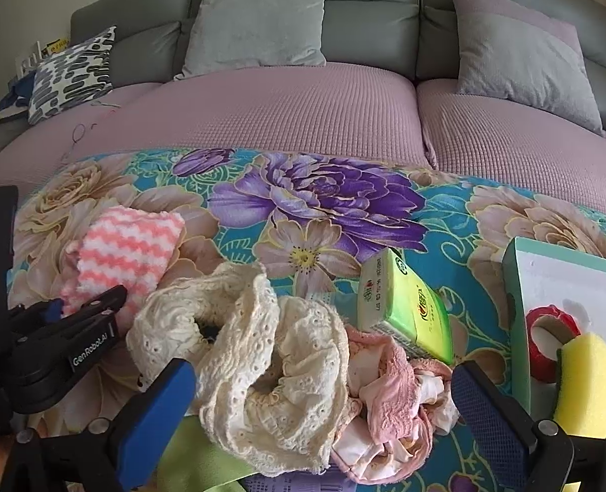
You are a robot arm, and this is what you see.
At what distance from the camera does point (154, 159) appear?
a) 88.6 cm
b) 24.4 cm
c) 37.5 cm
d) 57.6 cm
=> c
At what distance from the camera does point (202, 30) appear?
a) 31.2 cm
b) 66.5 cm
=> b
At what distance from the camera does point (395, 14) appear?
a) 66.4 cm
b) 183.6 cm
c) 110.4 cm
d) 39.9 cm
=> a
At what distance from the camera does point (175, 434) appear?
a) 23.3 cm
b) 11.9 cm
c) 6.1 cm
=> b
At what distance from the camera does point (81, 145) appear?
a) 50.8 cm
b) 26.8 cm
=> a
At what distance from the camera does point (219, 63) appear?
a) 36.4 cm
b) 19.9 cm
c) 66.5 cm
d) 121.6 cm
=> c
